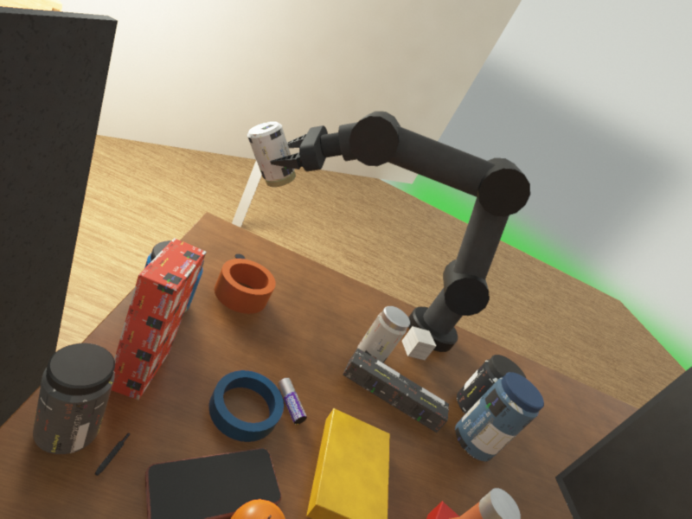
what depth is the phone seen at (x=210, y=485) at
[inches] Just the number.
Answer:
18.9
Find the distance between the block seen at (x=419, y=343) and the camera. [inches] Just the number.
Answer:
34.2
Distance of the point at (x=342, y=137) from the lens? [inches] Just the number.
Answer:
31.9
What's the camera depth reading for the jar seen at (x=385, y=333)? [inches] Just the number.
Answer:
30.0
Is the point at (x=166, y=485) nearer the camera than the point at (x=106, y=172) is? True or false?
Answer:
true
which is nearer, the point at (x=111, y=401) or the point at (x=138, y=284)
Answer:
point at (x=138, y=284)
